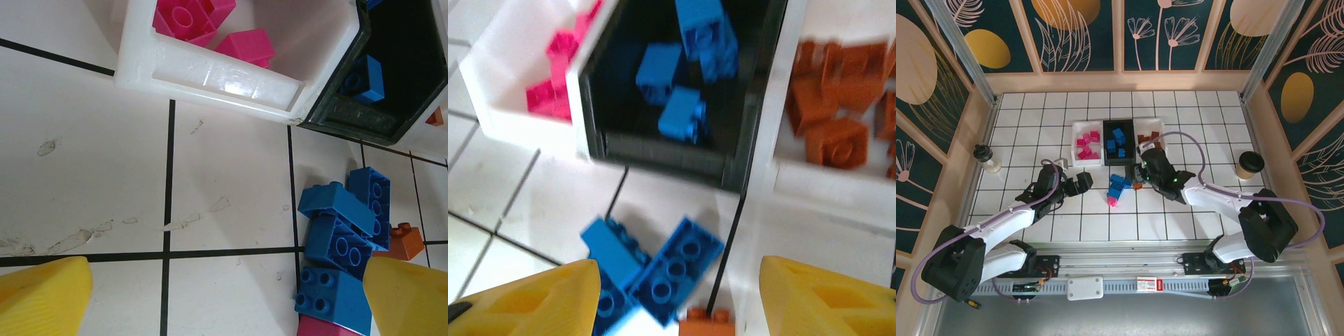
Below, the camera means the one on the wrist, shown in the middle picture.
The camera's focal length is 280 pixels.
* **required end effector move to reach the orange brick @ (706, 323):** 0.017 metres to the right, 0.073 metres down, 0.032 metres forward
